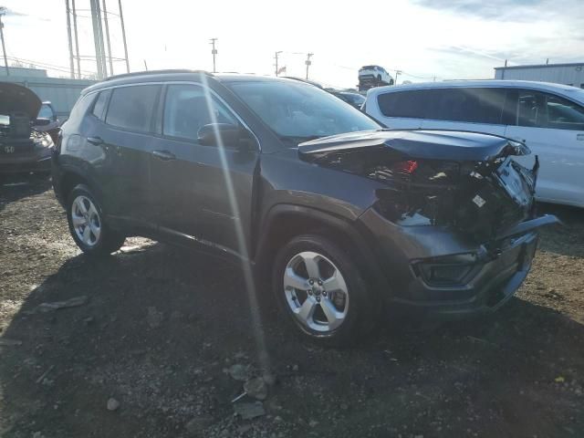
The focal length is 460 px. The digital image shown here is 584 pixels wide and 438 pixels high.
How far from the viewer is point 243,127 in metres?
3.29

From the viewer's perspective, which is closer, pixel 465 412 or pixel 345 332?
pixel 465 412

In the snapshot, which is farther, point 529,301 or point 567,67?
point 567,67

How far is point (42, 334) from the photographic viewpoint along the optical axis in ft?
11.1

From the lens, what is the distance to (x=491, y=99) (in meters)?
6.47

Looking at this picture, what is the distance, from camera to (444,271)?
2609mm

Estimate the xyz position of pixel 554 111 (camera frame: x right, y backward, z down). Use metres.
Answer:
(3.41, -6.01, -1.40)

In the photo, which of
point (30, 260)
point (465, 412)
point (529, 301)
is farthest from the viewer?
point (30, 260)

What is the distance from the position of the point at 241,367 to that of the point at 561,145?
5154 millimetres

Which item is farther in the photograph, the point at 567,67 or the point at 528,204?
the point at 567,67

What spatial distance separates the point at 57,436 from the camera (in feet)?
7.70

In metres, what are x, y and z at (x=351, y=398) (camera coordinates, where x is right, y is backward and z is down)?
(0.34, -2.60, 1.01)

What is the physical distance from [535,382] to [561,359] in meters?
0.35

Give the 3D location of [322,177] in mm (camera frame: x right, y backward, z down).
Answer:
(188, -2846, -256)

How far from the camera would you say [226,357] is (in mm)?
3033

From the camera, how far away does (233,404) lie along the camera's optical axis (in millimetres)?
2574

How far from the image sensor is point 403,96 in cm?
729

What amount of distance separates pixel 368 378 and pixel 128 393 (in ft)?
4.63

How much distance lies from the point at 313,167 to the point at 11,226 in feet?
16.5

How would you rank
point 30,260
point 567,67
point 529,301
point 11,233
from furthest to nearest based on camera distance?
point 567,67 → point 11,233 → point 30,260 → point 529,301

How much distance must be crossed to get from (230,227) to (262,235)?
0.34 meters

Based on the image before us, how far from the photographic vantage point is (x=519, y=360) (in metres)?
2.89

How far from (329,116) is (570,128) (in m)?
3.80
